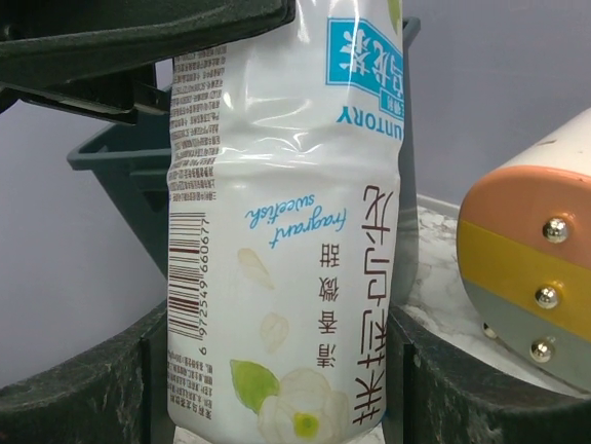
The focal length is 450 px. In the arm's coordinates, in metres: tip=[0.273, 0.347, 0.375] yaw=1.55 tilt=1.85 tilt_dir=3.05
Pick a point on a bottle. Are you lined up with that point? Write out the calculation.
Bottle: pixel (288, 110)
Spot straight below the gripper: (279, 304)
Offset right in the image ~ 0.020 m
Offset up in the image ~ -0.015 m, after correcting for the viewing angle (in raw pixels, the point is above the landing spot)
Image right, in the arm's axes = (cos(yaw), sin(yaw)) = (cos(1.55), sin(1.55)) = (0.021, 1.000)
Image up, in the arm's axes = (-sin(yaw), cos(yaw)) = (-1.000, 0.021)
Move = offset right * image right + offset up * image up = 0.020 * (0.021, 1.000) + (-0.015) * (-1.000, 0.021) = (0.015, 0.020) m
Goal = tip + move = (0.273, 0.347) + (0.015, 0.020) = (0.288, 0.367) m
Distance to move = sqrt(0.015**2 + 0.020**2) = 0.025 m
Lined up (within 0.02 m)? 0.025 >= 0.02, so no
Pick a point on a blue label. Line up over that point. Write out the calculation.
Blue label: pixel (364, 59)
Spot straight below the gripper: (279, 304)
Offset right in the image ~ 0.040 m
Offset up in the image ~ -0.004 m
Image right, in the arm's axes = (cos(yaw), sin(yaw)) = (cos(1.55), sin(1.55)) = (0.021, 1.000)
Image up, in the arm's axes = (-sin(yaw), cos(yaw)) = (-1.000, 0.021)
Move = offset right * image right + offset up * image up = 0.040 * (0.021, 1.000) + (-0.004) * (-1.000, 0.021) = (0.005, 0.040) m
Goal = tip + move = (0.273, 0.347) + (0.005, 0.040) = (0.278, 0.387) m
Distance to move = sqrt(0.005**2 + 0.040**2) = 0.040 m
Lined up before the move (within 0.02 m)? 0.040 >= 0.02, so no
